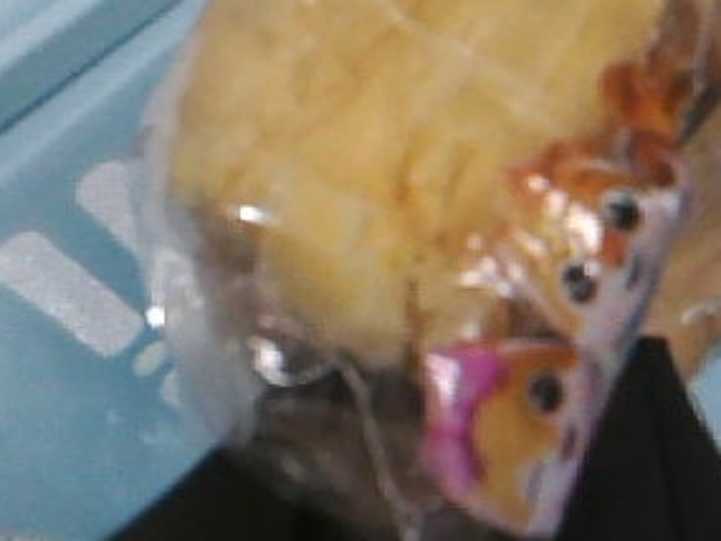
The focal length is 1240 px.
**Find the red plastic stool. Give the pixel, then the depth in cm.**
no red plastic stool in this image

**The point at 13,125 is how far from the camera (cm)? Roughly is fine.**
22 centimeters

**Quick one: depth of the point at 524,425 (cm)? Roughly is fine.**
8 centimeters

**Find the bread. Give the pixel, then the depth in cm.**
466,122, 9 centimeters

